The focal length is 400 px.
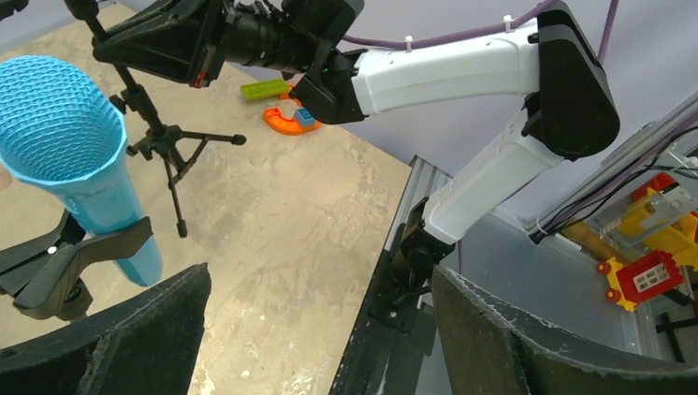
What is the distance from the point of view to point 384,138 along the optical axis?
871 mm

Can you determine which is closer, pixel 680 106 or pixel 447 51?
pixel 447 51

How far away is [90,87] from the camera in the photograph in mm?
157

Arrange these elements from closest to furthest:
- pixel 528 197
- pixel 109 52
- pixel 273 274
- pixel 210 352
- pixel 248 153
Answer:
pixel 109 52, pixel 210 352, pixel 273 274, pixel 248 153, pixel 528 197

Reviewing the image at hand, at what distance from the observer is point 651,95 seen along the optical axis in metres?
0.642

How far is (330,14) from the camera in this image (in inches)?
15.32

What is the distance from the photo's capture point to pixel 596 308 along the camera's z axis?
0.796m

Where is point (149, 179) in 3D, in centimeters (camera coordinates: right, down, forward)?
(-30.5, -2.8, 60.7)

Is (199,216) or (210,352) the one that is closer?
(210,352)

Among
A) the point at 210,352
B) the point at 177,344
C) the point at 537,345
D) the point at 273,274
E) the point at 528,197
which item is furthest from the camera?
the point at 528,197

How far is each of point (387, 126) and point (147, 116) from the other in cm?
52.6

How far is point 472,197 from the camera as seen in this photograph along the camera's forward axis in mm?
494

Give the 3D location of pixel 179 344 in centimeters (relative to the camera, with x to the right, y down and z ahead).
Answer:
(-5.0, 4.3, 11.5)

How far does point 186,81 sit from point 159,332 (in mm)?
348

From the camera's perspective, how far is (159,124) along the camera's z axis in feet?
1.472

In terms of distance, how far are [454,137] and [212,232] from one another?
1.646 feet

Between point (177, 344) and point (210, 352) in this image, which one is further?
point (210, 352)

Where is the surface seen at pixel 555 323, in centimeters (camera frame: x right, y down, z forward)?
(37.7, 23.0, 73.2)

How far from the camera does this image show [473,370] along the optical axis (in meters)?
0.102

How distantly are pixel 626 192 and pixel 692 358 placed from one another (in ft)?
5.341

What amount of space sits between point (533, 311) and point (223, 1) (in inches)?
27.45

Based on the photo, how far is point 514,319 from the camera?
3.63 inches

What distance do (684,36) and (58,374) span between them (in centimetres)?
78.2
